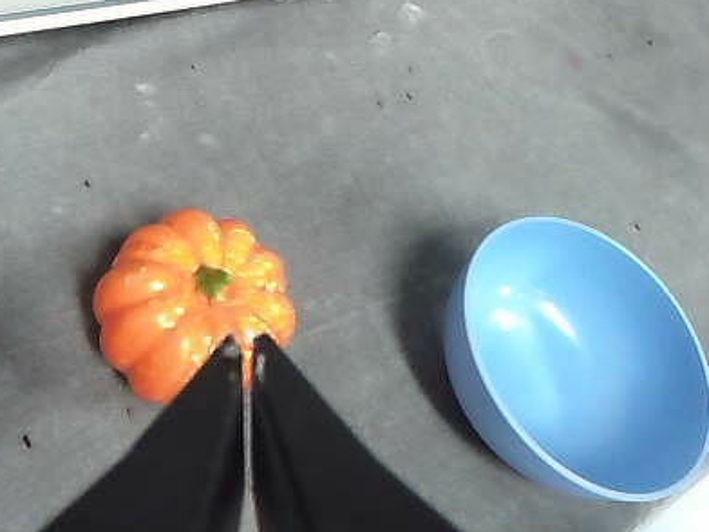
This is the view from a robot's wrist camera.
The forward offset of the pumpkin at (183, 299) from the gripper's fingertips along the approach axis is 0.19 metres.
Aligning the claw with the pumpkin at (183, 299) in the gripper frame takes 0.03 metres left and 0.10 metres down.
